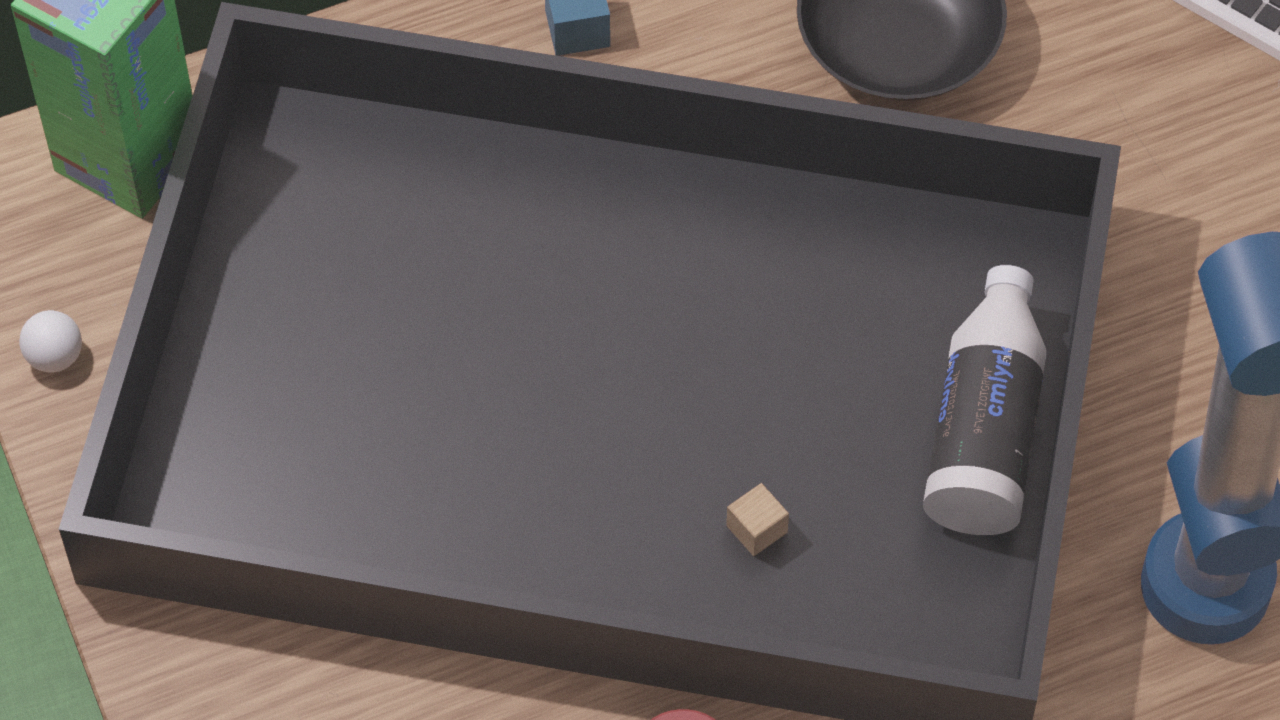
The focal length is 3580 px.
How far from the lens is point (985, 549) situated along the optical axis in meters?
2.250

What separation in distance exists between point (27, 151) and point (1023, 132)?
66.5 cm

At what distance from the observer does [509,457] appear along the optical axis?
7.489ft

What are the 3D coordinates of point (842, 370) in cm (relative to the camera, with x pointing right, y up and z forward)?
(13.1, -0.7, 231.4)

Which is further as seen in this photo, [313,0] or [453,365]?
[313,0]

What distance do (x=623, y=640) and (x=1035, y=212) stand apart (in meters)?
0.439

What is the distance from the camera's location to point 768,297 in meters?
2.342

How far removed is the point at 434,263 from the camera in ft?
7.727

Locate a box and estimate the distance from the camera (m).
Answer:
(108, 91), 2.249 m

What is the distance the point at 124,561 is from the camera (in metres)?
2.198

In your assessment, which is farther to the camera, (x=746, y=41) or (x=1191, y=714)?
(x=746, y=41)

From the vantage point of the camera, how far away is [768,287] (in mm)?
2346

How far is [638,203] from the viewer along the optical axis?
2.378m

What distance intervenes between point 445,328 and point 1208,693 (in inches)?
21.37

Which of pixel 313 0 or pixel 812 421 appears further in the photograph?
pixel 313 0

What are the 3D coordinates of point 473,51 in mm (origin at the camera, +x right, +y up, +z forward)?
(-109, 203, 2352)

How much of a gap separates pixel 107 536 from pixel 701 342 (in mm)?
411

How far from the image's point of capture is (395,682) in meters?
2.208
